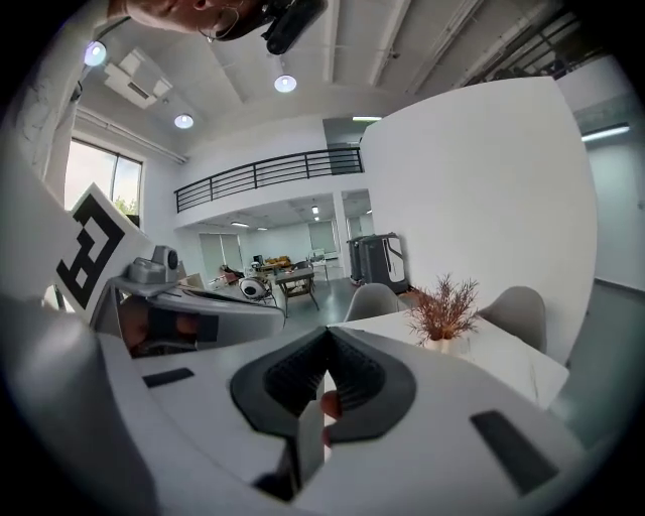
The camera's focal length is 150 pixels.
nearer item, the spot at (x=314, y=132) vs the spot at (x=421, y=269)	spot at (x=421, y=269)
true distance the spot at (x=421, y=269) to the spot at (x=381, y=199) (centimetres)	178
sensor-to-spot at (x=345, y=305) distance (centimetres)	253
distance from camera to the spot at (x=371, y=274) (centimetres)	244
